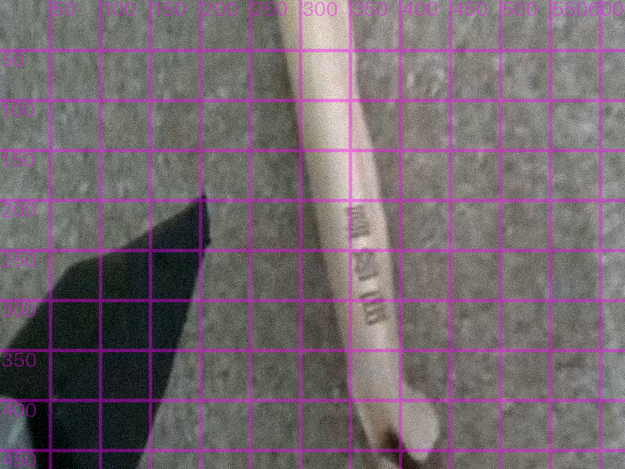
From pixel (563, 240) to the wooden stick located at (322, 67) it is 72 millimetres.
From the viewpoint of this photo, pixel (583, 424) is 138 millimetres away.
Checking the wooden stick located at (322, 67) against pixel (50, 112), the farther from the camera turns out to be pixel (50, 112).
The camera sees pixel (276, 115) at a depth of 153 millimetres.
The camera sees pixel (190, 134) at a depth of 154 millimetres.
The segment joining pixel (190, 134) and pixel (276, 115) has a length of 23 millimetres.
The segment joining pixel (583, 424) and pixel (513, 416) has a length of 19 millimetres.
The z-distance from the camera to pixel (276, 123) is 152 millimetres.
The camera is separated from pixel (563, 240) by 143 millimetres.
